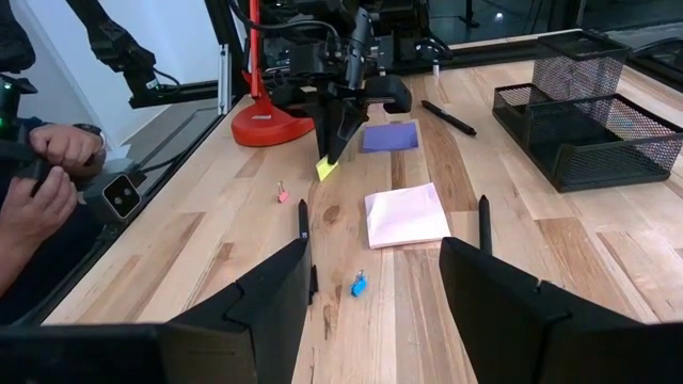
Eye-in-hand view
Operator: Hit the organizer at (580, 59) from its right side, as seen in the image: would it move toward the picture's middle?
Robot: yes
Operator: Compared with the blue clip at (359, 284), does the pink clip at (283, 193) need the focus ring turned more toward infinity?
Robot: yes
